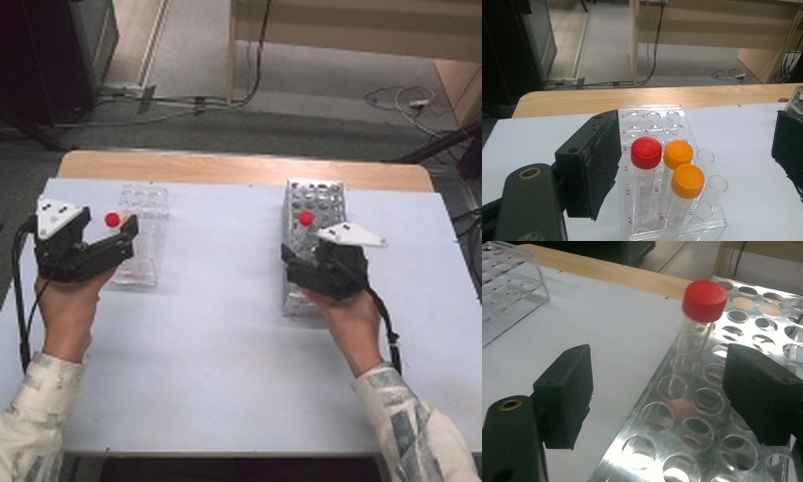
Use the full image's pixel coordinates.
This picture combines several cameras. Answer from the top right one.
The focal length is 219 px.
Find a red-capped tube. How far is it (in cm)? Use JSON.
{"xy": [646, 152], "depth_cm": 14.6}
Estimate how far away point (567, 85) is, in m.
1.561
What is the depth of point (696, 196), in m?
0.142
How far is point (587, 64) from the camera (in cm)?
184.1
